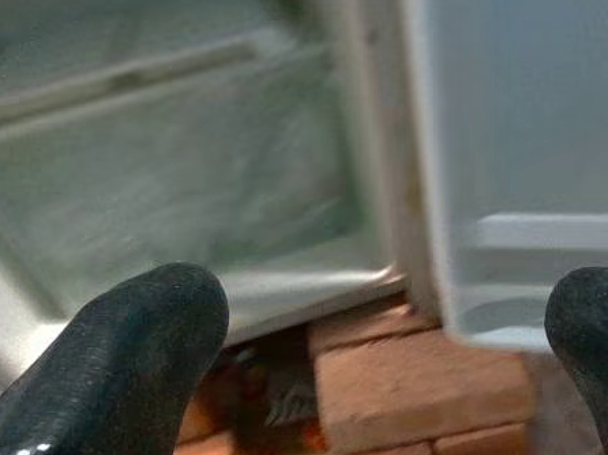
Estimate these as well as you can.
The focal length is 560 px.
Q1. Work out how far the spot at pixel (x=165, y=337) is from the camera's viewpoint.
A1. Approx. 7.9 centimetres

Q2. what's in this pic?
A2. A close, blurry view of a pale metal or plastic fixture with an open compartment, a white panel beside it and reddish-orange bricks underneath, with two dark gripper fingers in front.

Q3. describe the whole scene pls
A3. Two black gripper fingers reach in from the lower left and right edges. Behind them is a pale, shiny framed compartment on the left and a whitish molded panel on the right, both a bit blurry. Orange-red bricks sit below, with a dark gap to their left holding some unclear bits.

